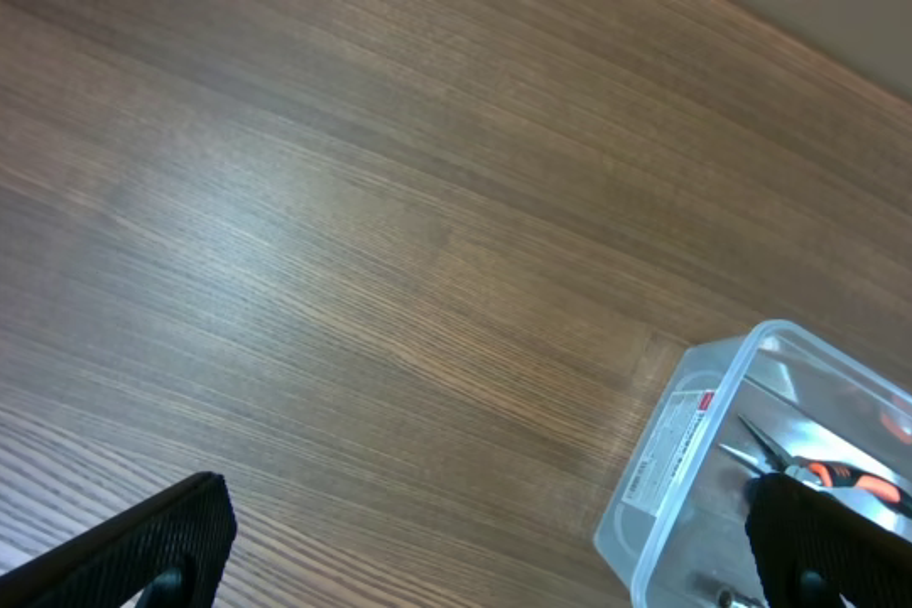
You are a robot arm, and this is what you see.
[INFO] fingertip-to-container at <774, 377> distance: 0.382 meters.
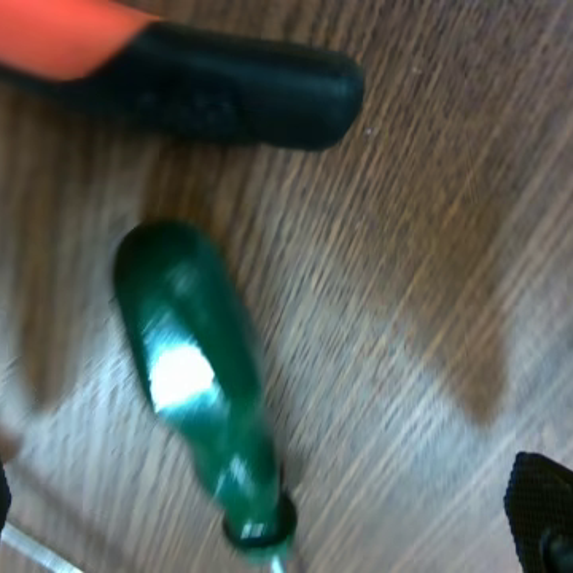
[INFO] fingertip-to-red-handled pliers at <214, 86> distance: 0.069 meters.
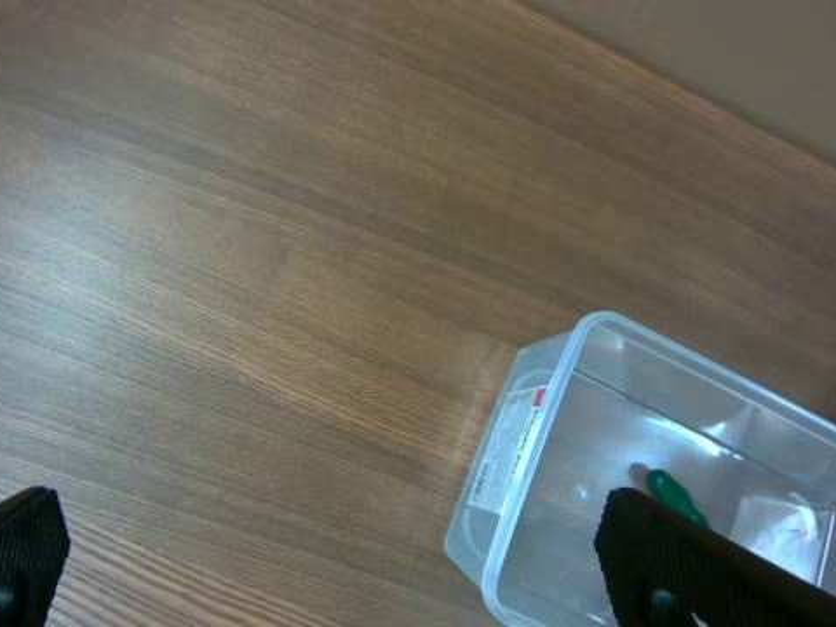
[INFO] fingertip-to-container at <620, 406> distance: 0.398 meters.
